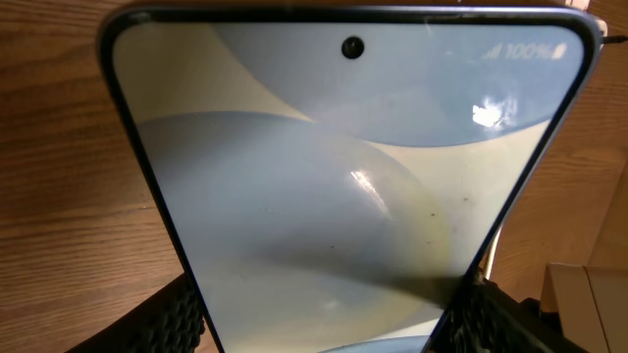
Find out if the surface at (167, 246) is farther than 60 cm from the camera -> no
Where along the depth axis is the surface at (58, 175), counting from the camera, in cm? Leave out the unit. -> 22.4
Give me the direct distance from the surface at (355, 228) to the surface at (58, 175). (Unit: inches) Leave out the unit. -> 9.6
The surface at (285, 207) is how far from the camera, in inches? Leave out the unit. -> 2.8
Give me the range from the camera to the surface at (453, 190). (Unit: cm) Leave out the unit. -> 6.9
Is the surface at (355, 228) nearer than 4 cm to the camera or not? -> no
